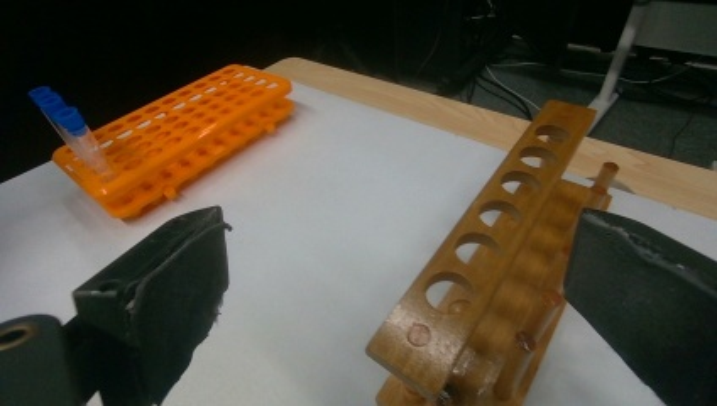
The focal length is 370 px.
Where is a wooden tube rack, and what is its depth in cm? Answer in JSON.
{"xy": [459, 344], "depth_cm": 15.5}
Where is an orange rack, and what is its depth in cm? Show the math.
Pixel: (173, 139)
Opposite edges: (84, 188), (289, 88)
Span in pixels = √((289 - 84)² + (188 - 88)²) = 228 px
True span ≈ 23.2 cm
Distance = focal length · true span / span in pixels = 370 · 23.2 / 228 = 37.6 cm
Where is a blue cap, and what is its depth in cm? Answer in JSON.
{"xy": [68, 117], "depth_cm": 28.9}
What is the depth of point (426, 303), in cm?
17.0
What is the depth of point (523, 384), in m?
0.20
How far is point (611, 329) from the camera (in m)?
0.07
